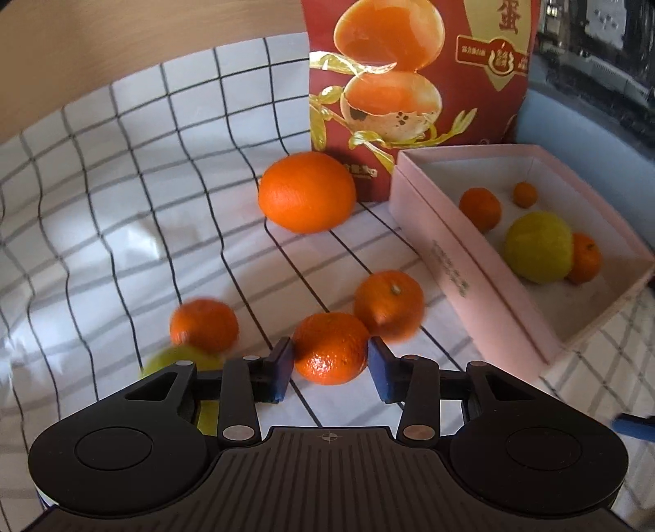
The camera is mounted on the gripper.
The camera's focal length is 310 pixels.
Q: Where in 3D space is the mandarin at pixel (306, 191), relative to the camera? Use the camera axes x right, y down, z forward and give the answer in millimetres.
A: -16, -59, 223
